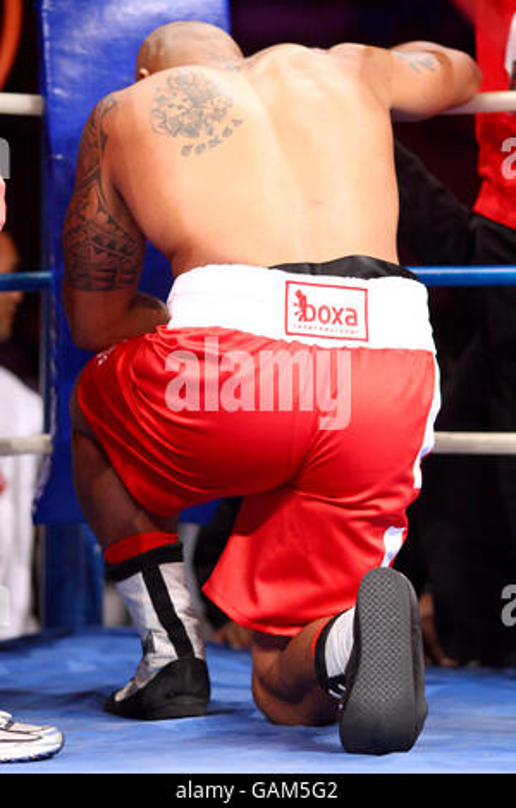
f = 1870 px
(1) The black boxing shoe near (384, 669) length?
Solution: 0.27 meters
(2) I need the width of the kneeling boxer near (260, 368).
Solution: 0.59 meters
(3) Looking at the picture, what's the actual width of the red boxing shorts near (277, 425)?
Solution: 0.56 meters
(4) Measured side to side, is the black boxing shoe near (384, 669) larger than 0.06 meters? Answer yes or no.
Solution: Yes
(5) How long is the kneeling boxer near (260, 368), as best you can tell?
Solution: 1.15 meters
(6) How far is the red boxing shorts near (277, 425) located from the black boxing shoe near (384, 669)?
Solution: 0.48 meters
